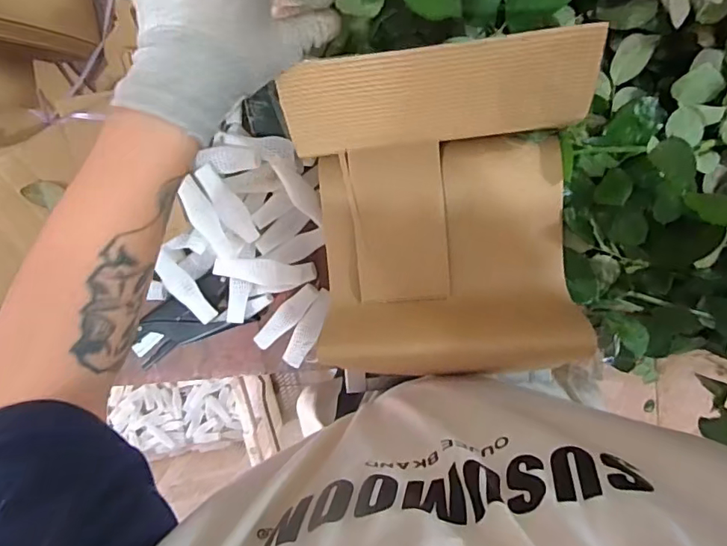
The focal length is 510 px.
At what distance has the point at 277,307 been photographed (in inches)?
23.00

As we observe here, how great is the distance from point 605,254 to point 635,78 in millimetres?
186

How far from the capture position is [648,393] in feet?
4.779

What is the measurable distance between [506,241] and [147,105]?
307mm

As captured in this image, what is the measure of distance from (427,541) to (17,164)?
1.636 ft

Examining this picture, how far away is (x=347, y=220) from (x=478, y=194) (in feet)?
0.385

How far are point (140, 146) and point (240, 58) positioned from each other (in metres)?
0.076

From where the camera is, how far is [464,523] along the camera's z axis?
0.268 meters

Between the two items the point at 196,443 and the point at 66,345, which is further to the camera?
the point at 196,443

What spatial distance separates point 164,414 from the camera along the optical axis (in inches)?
61.03

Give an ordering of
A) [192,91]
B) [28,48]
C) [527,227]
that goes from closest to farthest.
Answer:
[192,91] < [527,227] < [28,48]

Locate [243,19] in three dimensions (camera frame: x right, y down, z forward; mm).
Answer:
(-69, -145, 294)

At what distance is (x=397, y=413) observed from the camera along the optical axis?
16.01 inches

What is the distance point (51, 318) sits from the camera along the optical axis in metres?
0.285

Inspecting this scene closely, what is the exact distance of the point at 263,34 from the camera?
0.303 meters

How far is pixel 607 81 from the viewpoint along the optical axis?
467 mm

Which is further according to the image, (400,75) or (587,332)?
(587,332)

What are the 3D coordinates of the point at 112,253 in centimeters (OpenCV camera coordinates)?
(-14.3, -1.1, 29.2)

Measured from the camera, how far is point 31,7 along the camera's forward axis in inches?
19.85

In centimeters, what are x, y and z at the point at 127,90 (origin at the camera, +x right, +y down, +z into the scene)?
(-13.4, -10.3, 29.0)

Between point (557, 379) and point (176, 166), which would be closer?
point (176, 166)

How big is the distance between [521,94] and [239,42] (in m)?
0.185

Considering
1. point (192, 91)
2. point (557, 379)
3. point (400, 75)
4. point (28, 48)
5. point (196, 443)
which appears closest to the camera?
point (192, 91)
